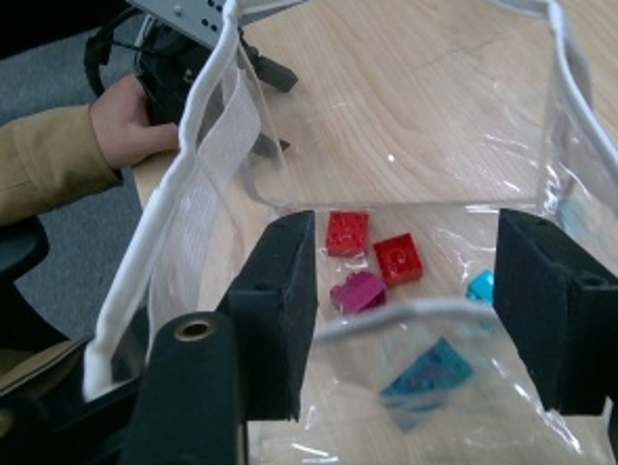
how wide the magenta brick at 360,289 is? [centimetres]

4.1 centimetres.

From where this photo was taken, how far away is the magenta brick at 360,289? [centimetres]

32.3 centimetres.

